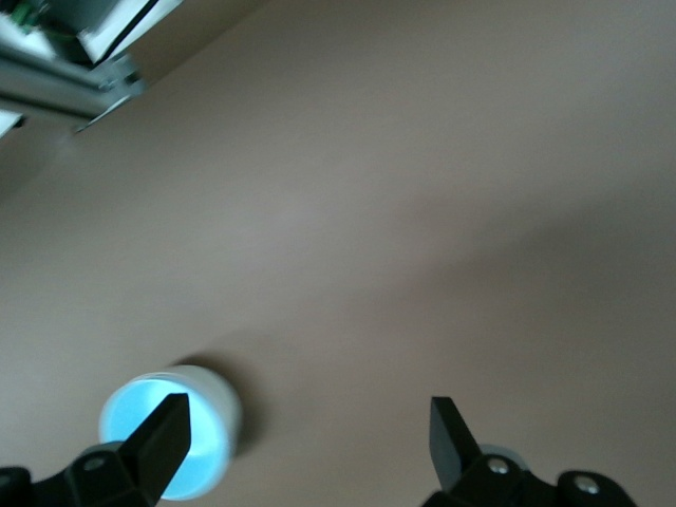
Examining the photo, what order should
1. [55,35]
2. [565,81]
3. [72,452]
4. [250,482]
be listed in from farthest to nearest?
[72,452] > [250,482] > [55,35] > [565,81]

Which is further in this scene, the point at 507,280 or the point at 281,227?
the point at 281,227

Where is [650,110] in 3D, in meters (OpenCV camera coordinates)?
(0.241, -0.113, 0.315)

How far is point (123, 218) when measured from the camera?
409 mm

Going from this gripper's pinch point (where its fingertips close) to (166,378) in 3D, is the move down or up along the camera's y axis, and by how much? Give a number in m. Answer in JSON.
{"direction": "down", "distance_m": 0.052}

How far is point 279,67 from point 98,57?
0.164 meters

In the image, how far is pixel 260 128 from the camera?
37.2cm

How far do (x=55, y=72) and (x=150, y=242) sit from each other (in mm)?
162

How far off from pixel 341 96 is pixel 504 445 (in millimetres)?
347

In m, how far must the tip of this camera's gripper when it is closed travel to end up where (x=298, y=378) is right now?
0.245

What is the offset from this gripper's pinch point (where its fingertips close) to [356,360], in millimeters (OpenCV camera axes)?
(26, 40, 223)

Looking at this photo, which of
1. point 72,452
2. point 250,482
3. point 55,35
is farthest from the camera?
point 72,452

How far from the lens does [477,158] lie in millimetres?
344

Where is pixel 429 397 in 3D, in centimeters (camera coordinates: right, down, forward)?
(8.2, 13.2, 37.8)

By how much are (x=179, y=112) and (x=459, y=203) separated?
273mm

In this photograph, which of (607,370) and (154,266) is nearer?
(607,370)

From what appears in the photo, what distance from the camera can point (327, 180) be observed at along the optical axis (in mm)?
368

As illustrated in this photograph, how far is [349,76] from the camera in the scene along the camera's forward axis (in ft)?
1.158

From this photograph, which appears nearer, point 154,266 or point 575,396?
point 575,396

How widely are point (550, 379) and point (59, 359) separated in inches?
19.77

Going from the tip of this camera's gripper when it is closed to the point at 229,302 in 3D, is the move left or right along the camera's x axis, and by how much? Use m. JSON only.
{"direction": "left", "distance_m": 0.098}

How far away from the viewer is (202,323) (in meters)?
0.409

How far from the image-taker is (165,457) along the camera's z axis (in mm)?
128

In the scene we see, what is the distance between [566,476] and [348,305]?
286 millimetres

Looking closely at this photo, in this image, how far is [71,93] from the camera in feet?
1.109

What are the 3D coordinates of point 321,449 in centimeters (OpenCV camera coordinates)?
(-1.9, 19.3, 40.5)

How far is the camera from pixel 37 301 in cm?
44.0
